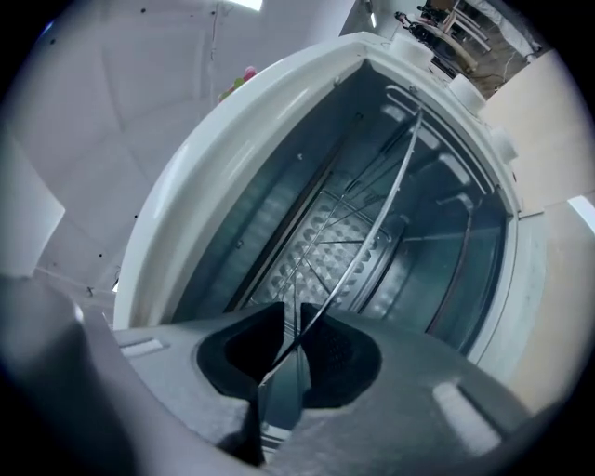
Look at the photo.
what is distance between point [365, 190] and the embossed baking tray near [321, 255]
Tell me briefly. About 0.154 meters, straight-line.
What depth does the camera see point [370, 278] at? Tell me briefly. Looks like 0.267 meters.
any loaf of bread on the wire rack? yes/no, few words No, no bread there.
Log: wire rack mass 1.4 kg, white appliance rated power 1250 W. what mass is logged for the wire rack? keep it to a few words 1.4 kg
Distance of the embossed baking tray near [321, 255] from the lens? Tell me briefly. Estimated at 0.291 meters.
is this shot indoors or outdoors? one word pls Indoors
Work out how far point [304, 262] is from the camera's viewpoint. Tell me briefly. Around 0.291 meters.
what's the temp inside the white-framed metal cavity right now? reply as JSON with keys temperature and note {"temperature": null, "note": "can't tell from the photo"}
